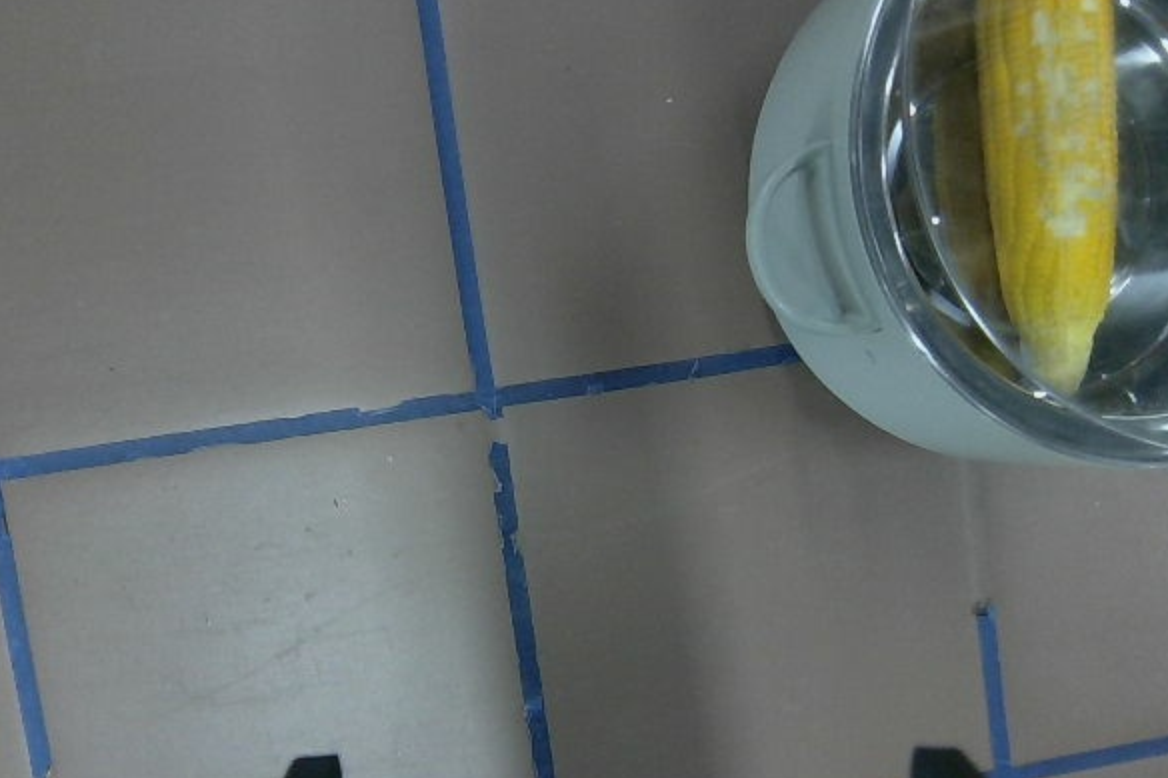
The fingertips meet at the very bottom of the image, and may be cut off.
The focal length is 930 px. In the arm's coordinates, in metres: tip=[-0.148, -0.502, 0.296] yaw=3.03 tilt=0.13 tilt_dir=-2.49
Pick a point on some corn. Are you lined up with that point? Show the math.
Corn: at (1047, 13)
Going straight down, the gripper lands at: (521, 544)
Gap right in the image ≈ 0.207 m
Gap up in the image ≈ 0.219 m
Image right, in the arm's axes = (cos(yaw), sin(yaw)) = (cos(3.03), sin(3.03)) = (-0.994, 0.111)
Image up, in the arm's axes = (-sin(yaw), cos(yaw)) = (-0.111, -0.994)
Move = gap right * image right + gap up * image up = 0.207 * (-0.994, 0.111) + 0.219 * (-0.111, -0.994) = (-0.230, -0.195) m
Goal = tip + move = (-0.148, -0.502) + (-0.230, -0.195) = (-0.378, -0.697) m
Distance to move = sqrt((-0.230)^2 + (-0.195)^2) = 0.302 m
Lined up (within 0.02 m)? 0.302 >= 0.02, so no
